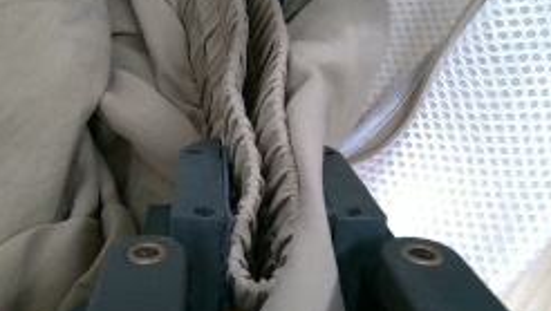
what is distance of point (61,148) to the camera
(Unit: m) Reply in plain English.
The scene depth at point (61,148) is 0.110 m.
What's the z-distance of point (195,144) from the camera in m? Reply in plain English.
Point (195,144) has a depth from the camera of 0.100 m.
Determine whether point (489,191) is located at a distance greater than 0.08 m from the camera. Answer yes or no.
yes
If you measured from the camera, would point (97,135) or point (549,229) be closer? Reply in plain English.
Looking at point (97,135) and point (549,229), what sits nearer the lens is point (97,135).
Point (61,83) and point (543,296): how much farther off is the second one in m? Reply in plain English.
The camera's distance to point (543,296) is greater than its distance to point (61,83) by 0.094 m.
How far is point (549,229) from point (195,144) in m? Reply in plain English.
The segment joining point (549,229) and point (195,144) has a length of 0.136 m.
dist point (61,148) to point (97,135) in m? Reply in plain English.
Point (61,148) and point (97,135) sit about 0.019 m from each other.
